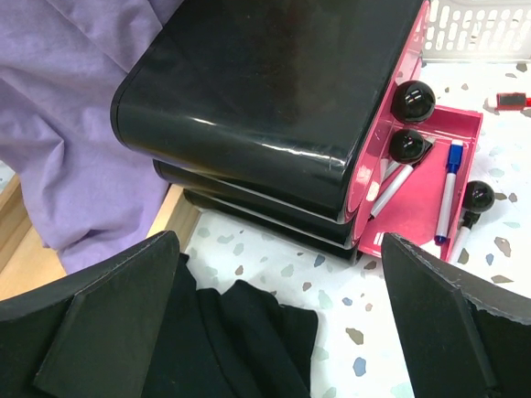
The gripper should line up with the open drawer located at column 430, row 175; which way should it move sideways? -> right
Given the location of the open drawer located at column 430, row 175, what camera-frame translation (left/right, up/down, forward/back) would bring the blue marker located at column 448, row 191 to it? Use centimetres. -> left: 1, up: 2, forward: 2
